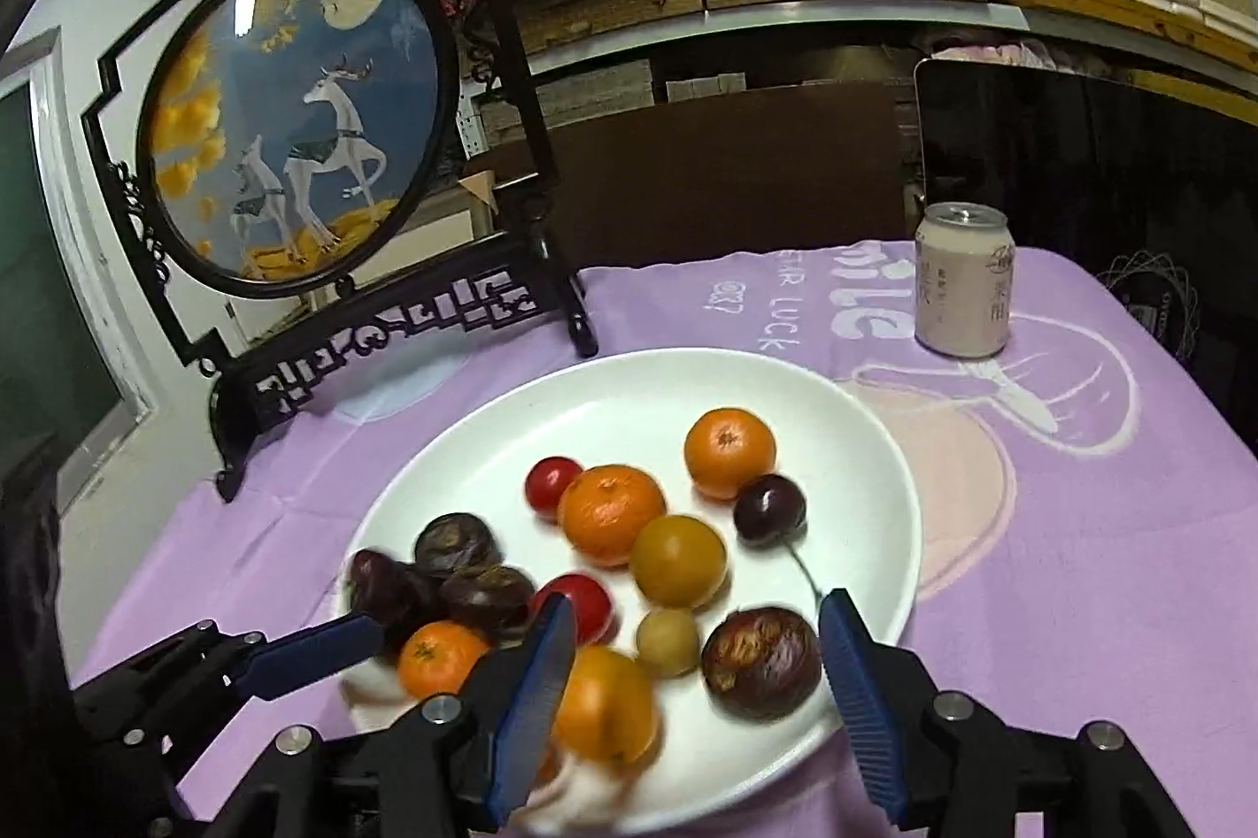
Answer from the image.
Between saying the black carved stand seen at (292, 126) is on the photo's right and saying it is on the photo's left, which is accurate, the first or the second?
The second.
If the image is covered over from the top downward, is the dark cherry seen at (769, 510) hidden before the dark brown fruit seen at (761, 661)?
Yes.
